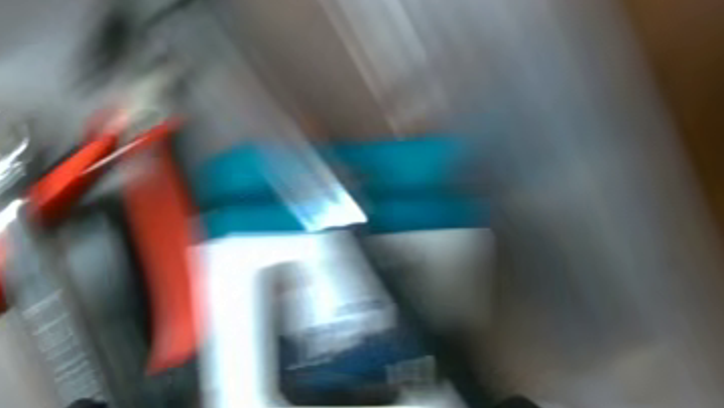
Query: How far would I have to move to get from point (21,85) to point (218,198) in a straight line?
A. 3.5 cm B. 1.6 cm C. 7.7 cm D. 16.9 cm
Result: C
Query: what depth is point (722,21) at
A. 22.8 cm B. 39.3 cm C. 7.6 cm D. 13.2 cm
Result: A
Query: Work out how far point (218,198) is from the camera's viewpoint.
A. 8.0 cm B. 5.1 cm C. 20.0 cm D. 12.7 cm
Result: C
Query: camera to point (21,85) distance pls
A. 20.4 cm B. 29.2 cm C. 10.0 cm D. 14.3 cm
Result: A
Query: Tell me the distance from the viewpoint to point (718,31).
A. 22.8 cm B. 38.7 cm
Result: A
